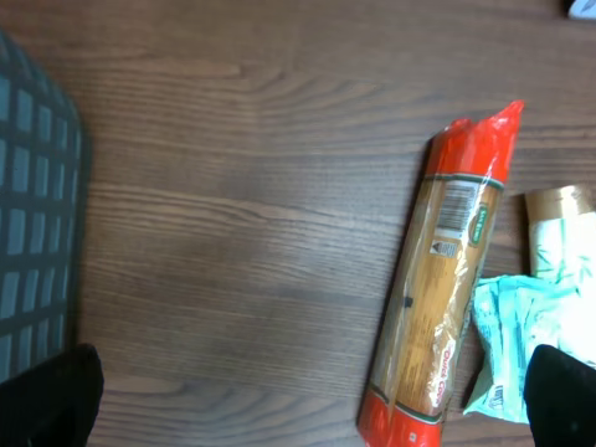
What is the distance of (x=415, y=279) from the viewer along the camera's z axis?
317 millimetres

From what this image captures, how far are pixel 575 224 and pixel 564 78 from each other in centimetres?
15.1

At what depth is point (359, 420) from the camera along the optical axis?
0.341m

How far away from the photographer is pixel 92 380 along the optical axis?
0.089 metres

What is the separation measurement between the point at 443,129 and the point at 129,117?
283 millimetres

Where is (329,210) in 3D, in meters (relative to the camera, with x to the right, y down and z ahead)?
(0.028, -0.012, 0.359)

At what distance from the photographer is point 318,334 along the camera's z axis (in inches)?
13.86

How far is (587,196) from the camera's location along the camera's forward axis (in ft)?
1.074

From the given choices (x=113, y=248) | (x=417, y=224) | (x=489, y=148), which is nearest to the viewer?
(x=489, y=148)

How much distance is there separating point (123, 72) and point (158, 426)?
312 mm

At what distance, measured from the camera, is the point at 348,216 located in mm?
359

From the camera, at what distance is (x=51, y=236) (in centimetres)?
27.6

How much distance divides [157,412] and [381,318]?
0.210 metres

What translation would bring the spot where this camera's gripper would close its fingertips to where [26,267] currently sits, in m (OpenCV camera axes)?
(-0.166, -0.007, 0.151)

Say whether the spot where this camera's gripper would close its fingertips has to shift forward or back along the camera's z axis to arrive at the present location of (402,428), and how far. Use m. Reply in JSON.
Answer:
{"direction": "forward", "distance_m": 0.206}

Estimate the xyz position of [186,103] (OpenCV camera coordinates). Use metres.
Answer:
(-0.099, -0.107, 0.363)

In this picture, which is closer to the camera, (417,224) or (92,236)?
(417,224)

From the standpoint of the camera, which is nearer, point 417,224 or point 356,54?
point 417,224

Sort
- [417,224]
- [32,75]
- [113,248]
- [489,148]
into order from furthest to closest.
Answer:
[113,248] → [417,224] → [489,148] → [32,75]

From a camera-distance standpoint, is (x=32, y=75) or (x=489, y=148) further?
(x=489, y=148)

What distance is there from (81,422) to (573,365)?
0.102 meters

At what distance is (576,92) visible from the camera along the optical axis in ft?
1.221

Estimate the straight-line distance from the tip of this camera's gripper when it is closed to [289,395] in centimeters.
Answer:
27.8

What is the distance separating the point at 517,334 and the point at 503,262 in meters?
0.069

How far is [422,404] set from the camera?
0.297m

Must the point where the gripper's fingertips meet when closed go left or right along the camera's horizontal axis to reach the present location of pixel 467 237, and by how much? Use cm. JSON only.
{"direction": "right", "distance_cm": 12.7}

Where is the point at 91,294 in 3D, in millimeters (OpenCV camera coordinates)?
(-178, 62, 350)
